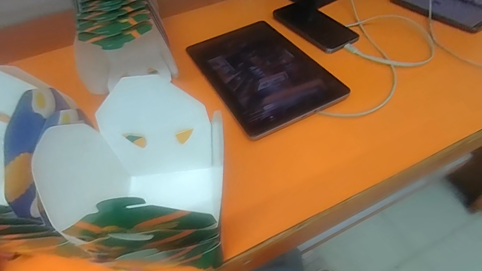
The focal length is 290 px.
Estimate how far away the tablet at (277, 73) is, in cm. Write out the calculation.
Edges: (186, 48), (349, 92)
Physical span ≈ 27.4 cm
Apparent span = sqrt((349 - 186)^2 + (92 - 48)^2) = 169 px
Distance = focal length * physical span / apparent span = 290 * 27.4 / 169 = 47.0 cm
